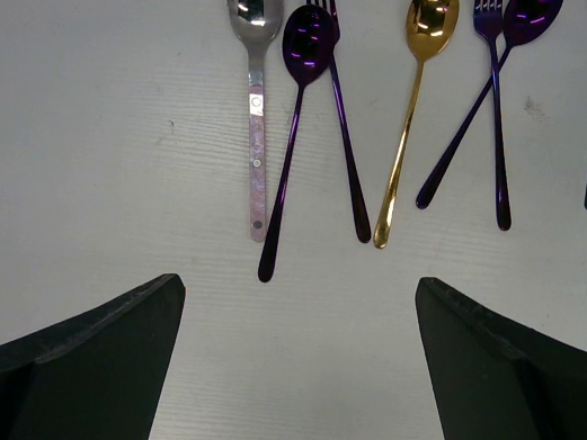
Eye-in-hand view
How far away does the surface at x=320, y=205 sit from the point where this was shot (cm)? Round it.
34 cm.
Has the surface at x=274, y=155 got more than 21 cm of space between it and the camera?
Yes.
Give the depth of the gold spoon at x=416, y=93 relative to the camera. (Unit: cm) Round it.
34 cm.
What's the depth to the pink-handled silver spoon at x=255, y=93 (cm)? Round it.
34 cm.
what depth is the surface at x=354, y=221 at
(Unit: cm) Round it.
34 cm.
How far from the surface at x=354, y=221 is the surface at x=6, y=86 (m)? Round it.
0.28 m.
